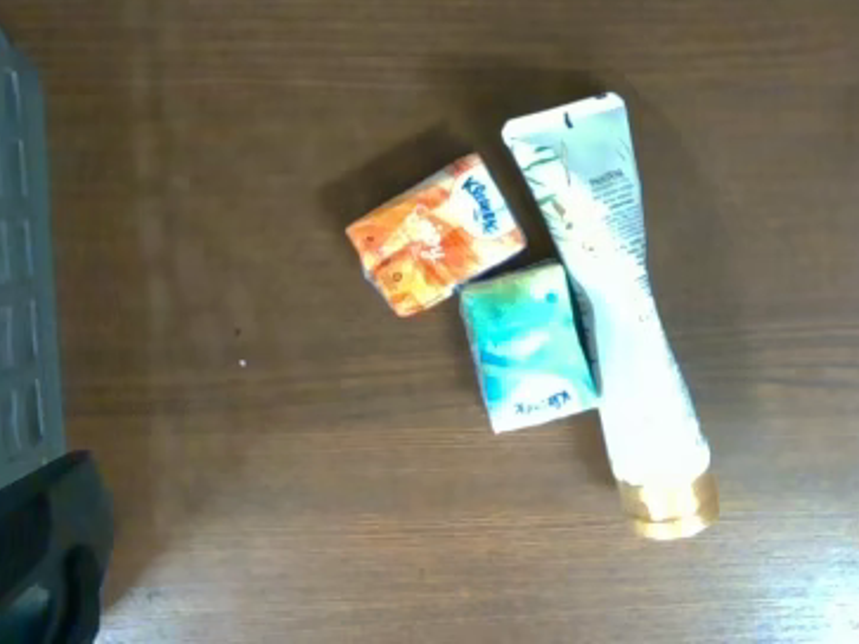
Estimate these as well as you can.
**Looking down from my wrist, is the orange pack off to my left? Write 1 for yes and 0 for no.**
1

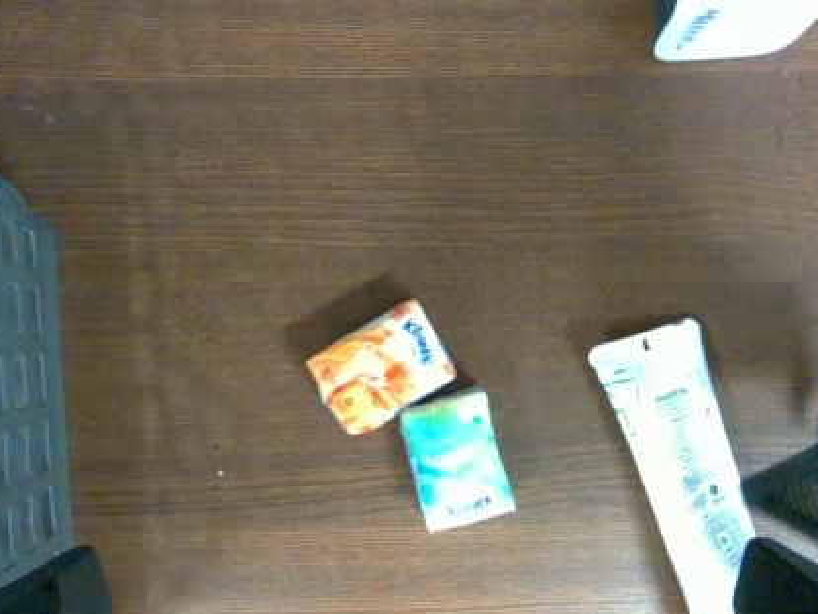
**Looking down from my wrist, is the orange pack off to my left? Write 1 for yes and 0 for no.**
1

